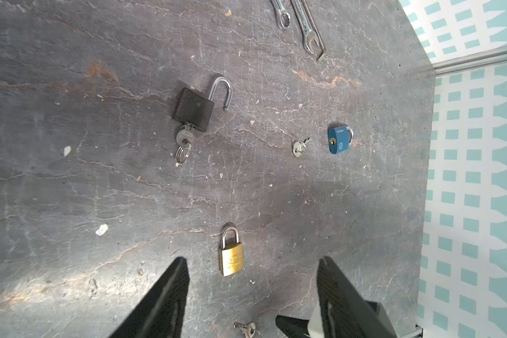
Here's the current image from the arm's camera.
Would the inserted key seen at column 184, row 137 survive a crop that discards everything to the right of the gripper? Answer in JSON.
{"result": "yes"}
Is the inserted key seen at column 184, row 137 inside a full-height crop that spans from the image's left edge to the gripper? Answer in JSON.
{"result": "yes"}
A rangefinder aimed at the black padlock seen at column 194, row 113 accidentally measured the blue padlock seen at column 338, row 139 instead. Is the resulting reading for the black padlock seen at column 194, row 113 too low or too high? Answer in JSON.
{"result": "too high"}
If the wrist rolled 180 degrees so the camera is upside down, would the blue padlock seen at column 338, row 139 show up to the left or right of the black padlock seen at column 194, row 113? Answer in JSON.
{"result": "left"}
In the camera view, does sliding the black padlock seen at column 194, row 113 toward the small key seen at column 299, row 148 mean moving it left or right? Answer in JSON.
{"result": "right"}
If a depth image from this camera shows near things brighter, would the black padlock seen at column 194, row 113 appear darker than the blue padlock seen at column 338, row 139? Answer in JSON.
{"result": "no"}
